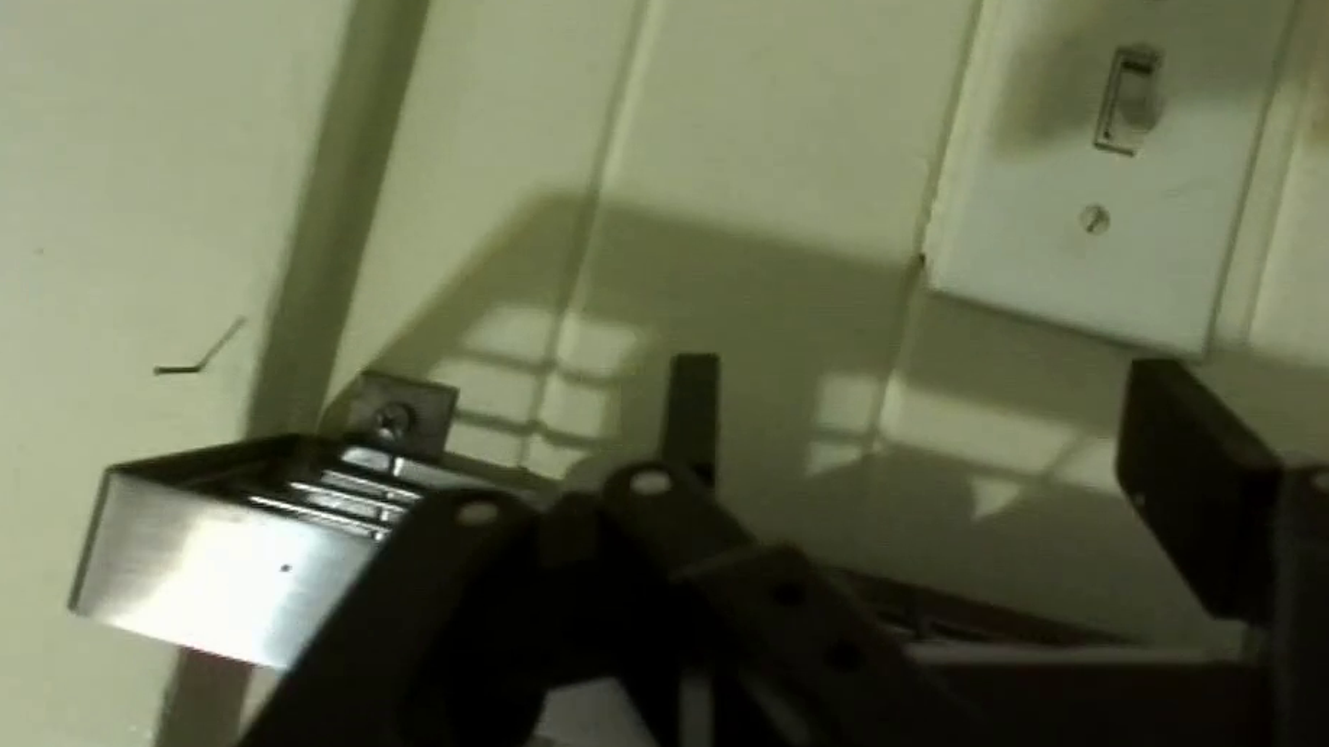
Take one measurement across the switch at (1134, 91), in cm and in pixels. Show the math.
Actual span ≈ 2.7 cm
Edges: (1122, 154), (1143, 49)
Apparent span = √((1143 - 1122)² + (154 - 49)²) = 107 px
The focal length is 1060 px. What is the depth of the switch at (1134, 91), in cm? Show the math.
Distance = focal length × actual span / apparent span = 1060 × 2.7 / 107 = 26.7 cm
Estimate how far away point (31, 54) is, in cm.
25.5
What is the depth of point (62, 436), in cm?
24.7
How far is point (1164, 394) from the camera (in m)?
0.152
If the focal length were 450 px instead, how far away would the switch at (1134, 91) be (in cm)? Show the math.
Distance = focal length × actual span / apparent span = 450 × 2.7 / 107 = 11.4 cm
